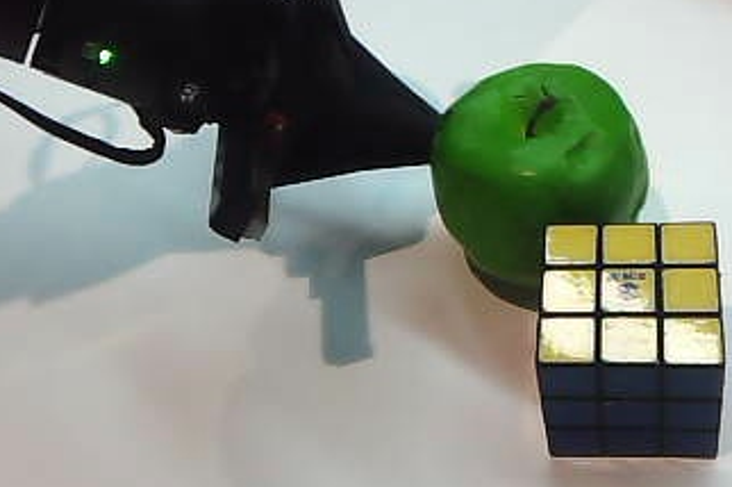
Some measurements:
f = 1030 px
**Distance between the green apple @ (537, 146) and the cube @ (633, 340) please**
8.2 cm.

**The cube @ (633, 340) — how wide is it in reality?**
5.6 cm.

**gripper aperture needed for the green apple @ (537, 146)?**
7.7 cm.

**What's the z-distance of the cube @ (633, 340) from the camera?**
31.5 cm.

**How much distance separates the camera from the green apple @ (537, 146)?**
35.9 cm.

